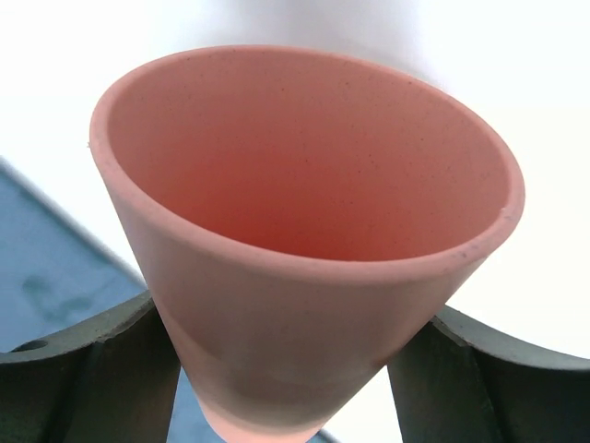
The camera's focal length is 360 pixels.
- Order the surface at x=28, y=151 and the surface at x=203, y=119 by distance to the camera: which is closest?
- the surface at x=203, y=119
- So how far is the surface at x=28, y=151 from the cup near x=304, y=185?
- 0.159 m
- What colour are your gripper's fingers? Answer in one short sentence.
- My gripper's fingers are black.
- How far off is the cup near x=304, y=185 from whoever took this picture?
- 0.122 m
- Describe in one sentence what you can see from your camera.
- A pinkish, open-topped cup that tapers towards its far end sits between two dark gripper fingers, with a blurry white surface and a blue-grey area behind it.
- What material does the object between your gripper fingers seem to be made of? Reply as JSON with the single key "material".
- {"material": "plastic"}
- What's the distance from my viewpoint to the surface at x=204, y=191?
- 0.110 m
